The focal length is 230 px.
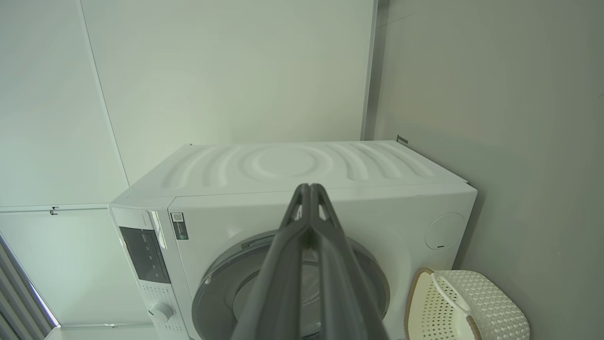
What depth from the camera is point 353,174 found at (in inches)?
24.99

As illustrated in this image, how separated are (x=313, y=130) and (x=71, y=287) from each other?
1.550 m

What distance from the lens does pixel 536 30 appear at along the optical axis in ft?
1.392

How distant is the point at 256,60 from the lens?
95.8 centimetres

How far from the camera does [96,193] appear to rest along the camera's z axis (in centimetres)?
104.1

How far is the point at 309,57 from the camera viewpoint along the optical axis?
3.236 ft

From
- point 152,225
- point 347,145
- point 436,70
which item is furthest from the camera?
point 347,145

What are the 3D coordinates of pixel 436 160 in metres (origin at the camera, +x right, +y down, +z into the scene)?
(0.432, -0.084, 0.741)

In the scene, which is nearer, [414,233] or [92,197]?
[414,233]

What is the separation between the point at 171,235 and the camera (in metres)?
0.473

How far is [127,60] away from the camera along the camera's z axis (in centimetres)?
88.2

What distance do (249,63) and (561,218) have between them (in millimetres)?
1058

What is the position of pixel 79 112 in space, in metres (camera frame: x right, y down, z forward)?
(-0.915, -0.306, 0.912)

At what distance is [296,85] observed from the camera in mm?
1020

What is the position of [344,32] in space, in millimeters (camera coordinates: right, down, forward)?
(179, -651, 969)

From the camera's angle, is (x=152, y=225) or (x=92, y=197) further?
(x=92, y=197)

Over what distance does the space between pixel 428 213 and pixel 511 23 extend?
45.0 cm

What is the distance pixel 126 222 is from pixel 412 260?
669 mm

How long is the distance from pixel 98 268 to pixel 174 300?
0.999 m

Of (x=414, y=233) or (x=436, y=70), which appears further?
(x=436, y=70)

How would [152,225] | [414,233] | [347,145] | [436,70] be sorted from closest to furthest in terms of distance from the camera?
[152,225], [414,233], [436,70], [347,145]

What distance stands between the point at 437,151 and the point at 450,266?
0.348 m

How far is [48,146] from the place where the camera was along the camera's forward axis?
0.937 metres
